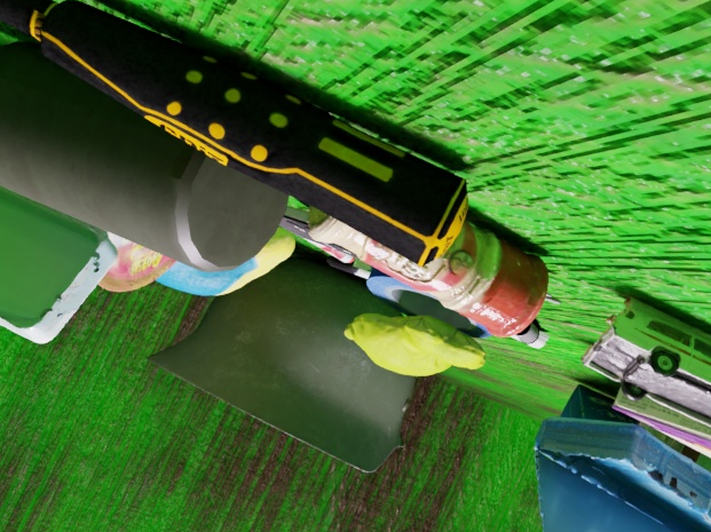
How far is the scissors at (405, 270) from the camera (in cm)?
54.2
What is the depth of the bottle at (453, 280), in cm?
45.6
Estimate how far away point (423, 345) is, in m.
0.703
